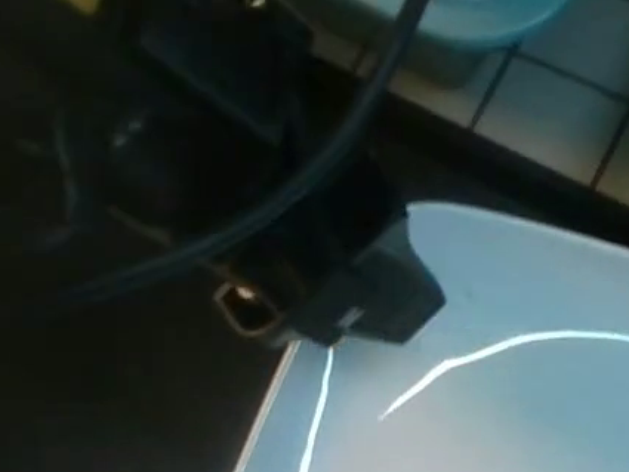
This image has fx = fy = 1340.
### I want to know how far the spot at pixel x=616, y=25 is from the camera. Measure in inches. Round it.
Looks like 19 in.

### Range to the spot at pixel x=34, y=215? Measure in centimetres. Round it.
About 32 cm from the camera.

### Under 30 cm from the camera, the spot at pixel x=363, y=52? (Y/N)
N

